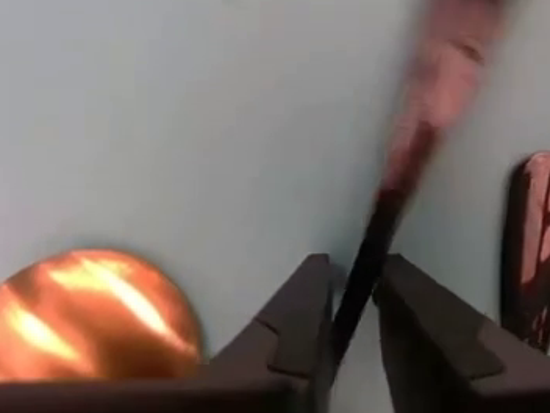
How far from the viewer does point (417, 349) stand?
0.258ft

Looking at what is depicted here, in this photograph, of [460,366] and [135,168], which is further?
[135,168]

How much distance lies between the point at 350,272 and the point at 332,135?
29 mm

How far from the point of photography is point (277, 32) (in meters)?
0.102

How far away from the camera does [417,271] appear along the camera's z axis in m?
0.091

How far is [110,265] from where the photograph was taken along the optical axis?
0.359 feet

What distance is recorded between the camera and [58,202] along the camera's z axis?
0.385 ft

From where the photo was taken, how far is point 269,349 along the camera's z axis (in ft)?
0.214

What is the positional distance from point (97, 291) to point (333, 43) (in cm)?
6.9

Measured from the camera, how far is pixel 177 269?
4.46 inches

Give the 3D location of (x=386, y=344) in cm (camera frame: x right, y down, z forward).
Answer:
(2.3, 2.8, 10.1)

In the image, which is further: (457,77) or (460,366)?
(457,77)

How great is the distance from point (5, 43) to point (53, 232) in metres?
0.043

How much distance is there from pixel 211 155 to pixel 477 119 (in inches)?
2.16

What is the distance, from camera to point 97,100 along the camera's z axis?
0.112 metres

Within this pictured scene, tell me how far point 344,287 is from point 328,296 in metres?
0.025

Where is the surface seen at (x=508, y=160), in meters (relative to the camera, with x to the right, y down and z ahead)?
(0.046, -0.009, 0.097)

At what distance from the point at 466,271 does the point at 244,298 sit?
47 millimetres

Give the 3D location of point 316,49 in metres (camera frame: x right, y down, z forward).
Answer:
(0.008, -0.032, 0.101)

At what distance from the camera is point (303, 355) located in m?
0.063

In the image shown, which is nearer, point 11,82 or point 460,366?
point 460,366
